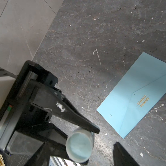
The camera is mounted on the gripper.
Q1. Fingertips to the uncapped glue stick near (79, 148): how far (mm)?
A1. About 9mm

